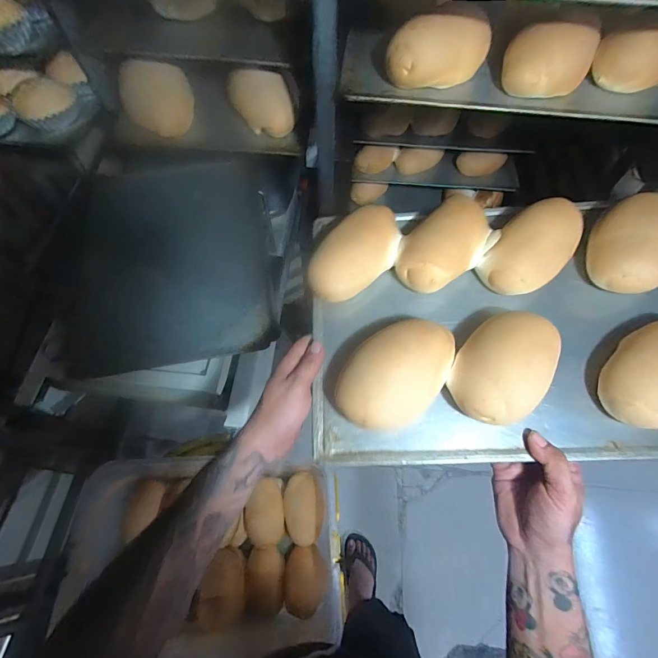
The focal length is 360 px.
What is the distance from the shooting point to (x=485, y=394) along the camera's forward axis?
0.34m

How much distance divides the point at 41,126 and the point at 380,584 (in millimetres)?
1545

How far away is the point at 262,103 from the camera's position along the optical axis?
0.57 metres

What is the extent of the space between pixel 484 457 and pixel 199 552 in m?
0.30

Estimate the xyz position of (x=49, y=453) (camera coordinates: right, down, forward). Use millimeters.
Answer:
(-872, 388, 1118)

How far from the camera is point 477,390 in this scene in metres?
0.35

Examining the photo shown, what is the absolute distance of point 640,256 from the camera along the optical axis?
1.296 feet

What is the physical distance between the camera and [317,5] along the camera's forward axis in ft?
1.23

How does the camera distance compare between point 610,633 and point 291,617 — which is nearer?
point 291,617

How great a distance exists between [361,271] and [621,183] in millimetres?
606

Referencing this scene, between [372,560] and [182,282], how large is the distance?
114.9cm

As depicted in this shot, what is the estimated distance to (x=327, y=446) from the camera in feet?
1.26

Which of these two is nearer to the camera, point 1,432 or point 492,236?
point 492,236

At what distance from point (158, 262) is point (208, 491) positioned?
1.632ft

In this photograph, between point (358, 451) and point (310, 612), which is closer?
point (358, 451)

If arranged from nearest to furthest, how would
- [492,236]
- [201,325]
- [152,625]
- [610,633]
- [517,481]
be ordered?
[152,625], [517,481], [492,236], [201,325], [610,633]

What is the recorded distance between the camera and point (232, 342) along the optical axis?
59.0 cm

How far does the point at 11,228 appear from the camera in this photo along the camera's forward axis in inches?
35.95

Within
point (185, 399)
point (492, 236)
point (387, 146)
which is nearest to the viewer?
point (492, 236)

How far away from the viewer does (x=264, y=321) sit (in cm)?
61.5

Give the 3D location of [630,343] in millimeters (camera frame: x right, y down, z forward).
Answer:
(317, 15, 376)

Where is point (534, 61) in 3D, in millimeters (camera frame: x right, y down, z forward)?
(226, -293, 393)

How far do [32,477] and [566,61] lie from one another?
59.63 inches
